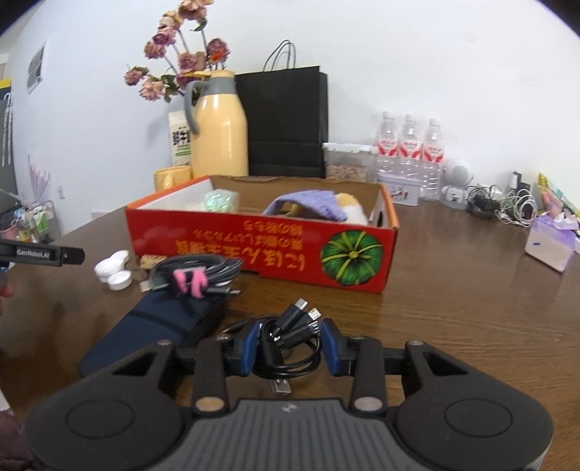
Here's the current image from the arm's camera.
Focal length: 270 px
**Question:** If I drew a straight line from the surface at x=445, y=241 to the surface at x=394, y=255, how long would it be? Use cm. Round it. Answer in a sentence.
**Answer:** The actual distance between the surface at x=445, y=241 and the surface at x=394, y=255 is close to 13 cm.

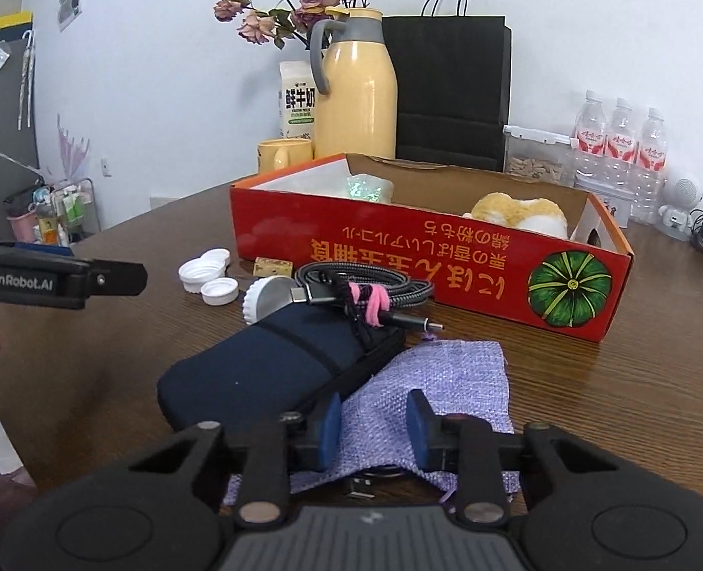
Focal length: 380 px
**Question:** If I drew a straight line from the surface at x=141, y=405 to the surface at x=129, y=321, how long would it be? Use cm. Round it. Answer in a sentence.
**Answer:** The actual distance between the surface at x=141, y=405 and the surface at x=129, y=321 is close to 10 cm.

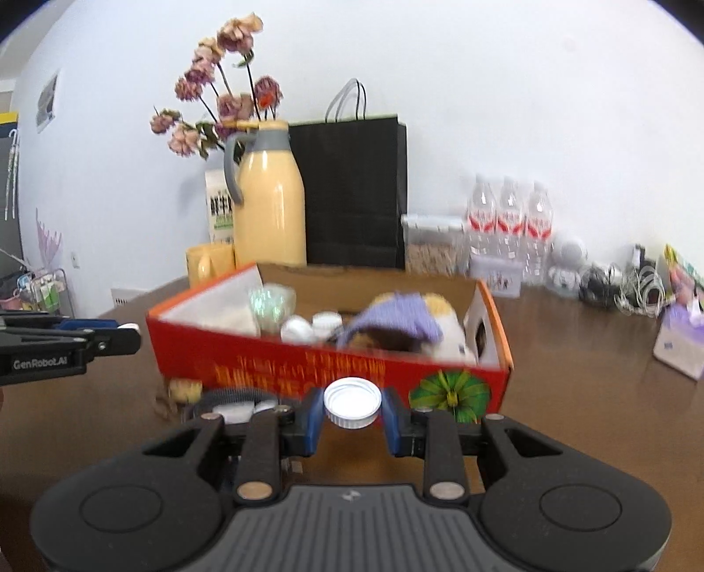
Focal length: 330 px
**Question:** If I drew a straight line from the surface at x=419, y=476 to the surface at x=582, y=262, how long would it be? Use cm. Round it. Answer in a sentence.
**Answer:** The actual distance between the surface at x=419, y=476 and the surface at x=582, y=262 is close to 60 cm.

